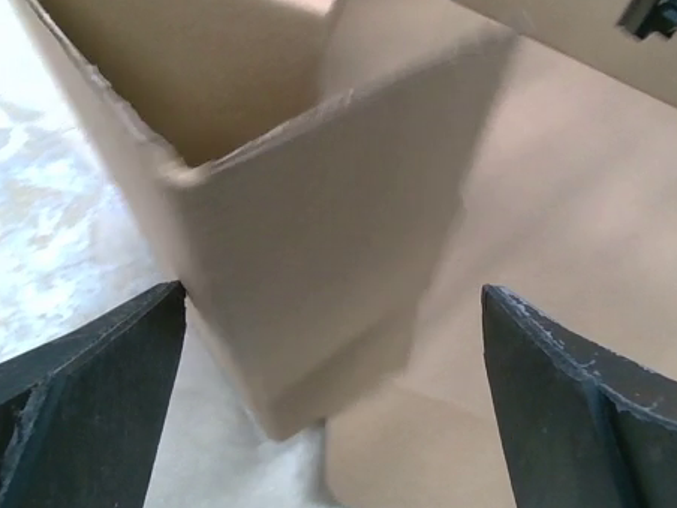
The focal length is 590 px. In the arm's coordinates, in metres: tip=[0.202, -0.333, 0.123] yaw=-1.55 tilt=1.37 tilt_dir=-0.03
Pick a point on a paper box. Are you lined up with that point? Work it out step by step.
Paper box: pixel (280, 95)
Where the gripper would land if lowered vertically: (270, 391)
Error right in the image: about -0.023 m
Error up in the image: about 0.019 m
Image right, in the arm's axes = (cos(yaw), sin(yaw)) = (cos(-1.55), sin(-1.55)) = (0.021, -1.000)
Image up, in the arm's axes = (-sin(yaw), cos(yaw)) = (1.000, 0.021)
Move = error right * image right + error up * image up = -0.023 * (0.021, -1.000) + 0.019 * (1.000, 0.021) = (0.019, 0.023) m
Goal = tip + move = (0.202, -0.333) + (0.019, 0.023) = (0.221, -0.310) m
Length of the move = sqrt(0.019^2 + 0.023^2) = 0.030 m
Lined up (within 0.02 m)? 0.030 >= 0.02, so no
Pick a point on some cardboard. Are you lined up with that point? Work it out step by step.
Cardboard: pixel (622, 192)
Where the gripper would land if lowered vertically: (270, 391)
Error right in the image: about 0.202 m
Error up in the image: about 0.127 m
Image right, in the arm's axes = (cos(yaw), sin(yaw)) = (cos(-1.55), sin(-1.55)) = (0.021, -1.000)
Image up, in the arm's axes = (-sin(yaw), cos(yaw)) = (1.000, 0.021)
Move = error right * image right + error up * image up = 0.202 * (0.021, -1.000) + 0.127 * (1.000, 0.021) = (0.131, -0.199) m
Goal = tip + move = (0.202, -0.333) + (0.131, -0.199) = (0.333, -0.532) m
Length of the move = sqrt(0.131^2 + (-0.199)^2) = 0.238 m
Lined up (within 0.02 m)? 0.238 >= 0.02, so no
